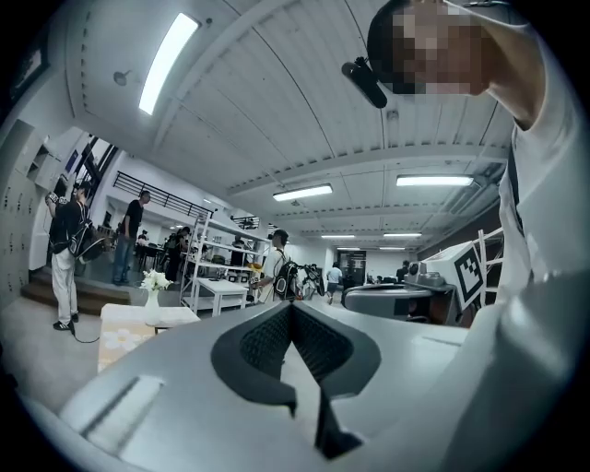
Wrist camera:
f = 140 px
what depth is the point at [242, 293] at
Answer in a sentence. The point at [242, 293] has a depth from the camera of 6.8 ft.
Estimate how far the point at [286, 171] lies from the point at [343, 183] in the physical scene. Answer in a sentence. From the point at [343, 183] to the point at [286, 171] it is 3.7 ft.
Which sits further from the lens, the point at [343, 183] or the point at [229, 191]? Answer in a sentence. When the point at [229, 191] and the point at [343, 183] are compared by camera distance, the farther is the point at [229, 191].
